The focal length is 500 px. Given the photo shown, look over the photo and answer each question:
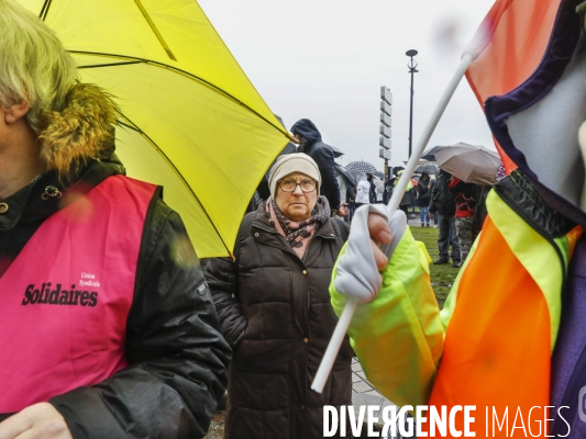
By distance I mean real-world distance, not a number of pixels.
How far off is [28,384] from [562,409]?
4.13ft

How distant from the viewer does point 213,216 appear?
82.0 inches

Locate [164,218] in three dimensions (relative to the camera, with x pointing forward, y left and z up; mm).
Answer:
(1501, 386, 2)

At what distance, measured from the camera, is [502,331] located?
122cm

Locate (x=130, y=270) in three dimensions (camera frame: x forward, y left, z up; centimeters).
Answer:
(137, 45, -14)

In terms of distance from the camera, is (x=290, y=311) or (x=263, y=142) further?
(x=290, y=311)

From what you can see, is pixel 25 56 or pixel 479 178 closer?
pixel 25 56

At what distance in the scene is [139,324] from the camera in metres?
1.39

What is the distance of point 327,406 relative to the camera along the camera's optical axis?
271cm

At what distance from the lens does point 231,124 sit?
6.46 feet

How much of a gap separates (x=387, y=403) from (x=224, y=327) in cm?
207

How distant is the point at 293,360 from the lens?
271cm

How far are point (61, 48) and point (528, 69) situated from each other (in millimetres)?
1397

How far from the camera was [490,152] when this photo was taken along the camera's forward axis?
8587 mm

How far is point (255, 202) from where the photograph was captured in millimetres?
4754

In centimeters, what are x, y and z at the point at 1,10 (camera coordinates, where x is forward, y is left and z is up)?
(134, 79, 57)

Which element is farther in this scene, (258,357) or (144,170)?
(258,357)

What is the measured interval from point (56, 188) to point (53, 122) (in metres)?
0.19

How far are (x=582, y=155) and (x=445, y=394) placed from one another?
694mm

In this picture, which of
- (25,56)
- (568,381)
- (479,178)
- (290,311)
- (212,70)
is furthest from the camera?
(479,178)

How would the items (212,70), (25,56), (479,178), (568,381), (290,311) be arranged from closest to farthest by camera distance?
(568,381) < (25,56) < (212,70) < (290,311) < (479,178)

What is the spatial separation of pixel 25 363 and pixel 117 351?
237mm

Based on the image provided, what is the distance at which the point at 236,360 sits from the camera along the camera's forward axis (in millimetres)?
2809
